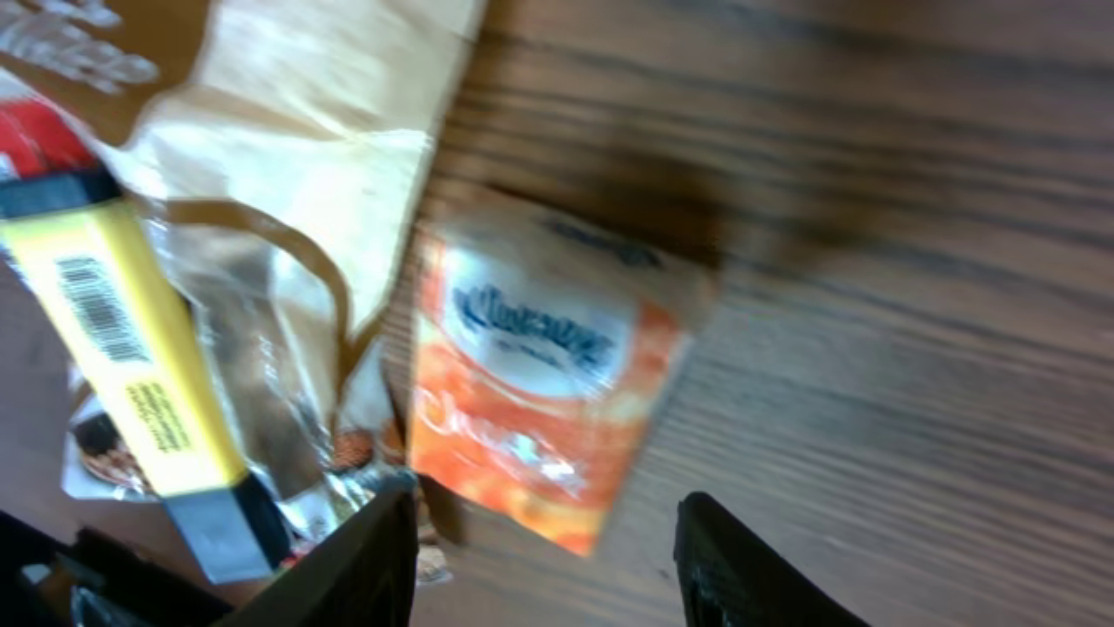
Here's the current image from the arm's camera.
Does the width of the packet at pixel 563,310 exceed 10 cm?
no
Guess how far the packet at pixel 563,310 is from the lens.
9.7 cm
